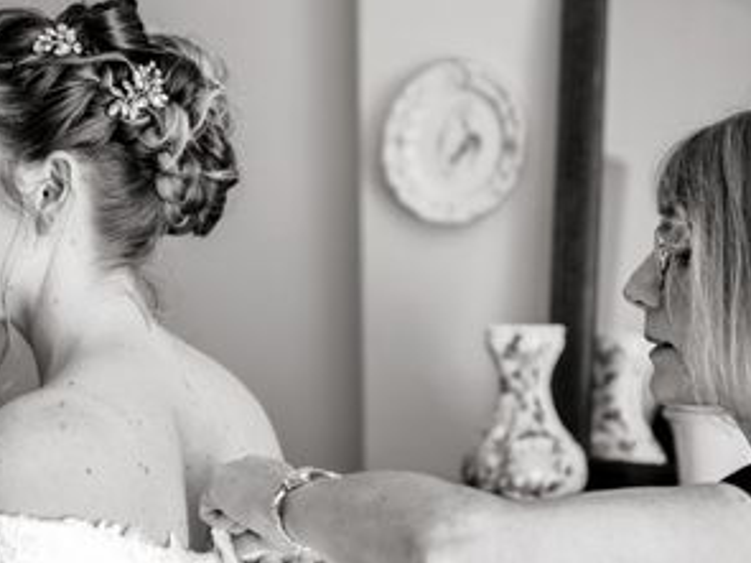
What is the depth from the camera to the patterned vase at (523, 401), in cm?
265.2
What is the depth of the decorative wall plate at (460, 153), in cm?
294.5
